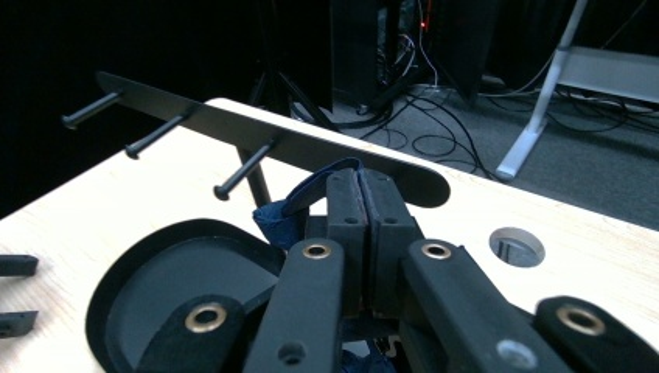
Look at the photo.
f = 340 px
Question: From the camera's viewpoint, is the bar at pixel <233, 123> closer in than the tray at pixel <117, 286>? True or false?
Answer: True

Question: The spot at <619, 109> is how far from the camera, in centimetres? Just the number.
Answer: 156.4

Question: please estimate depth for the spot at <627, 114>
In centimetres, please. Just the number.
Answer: 153.2

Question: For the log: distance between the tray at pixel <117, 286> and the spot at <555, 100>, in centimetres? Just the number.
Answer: 197.1

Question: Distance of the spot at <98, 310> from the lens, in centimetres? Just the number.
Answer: 30.2

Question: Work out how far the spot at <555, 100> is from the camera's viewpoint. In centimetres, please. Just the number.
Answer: 167.5

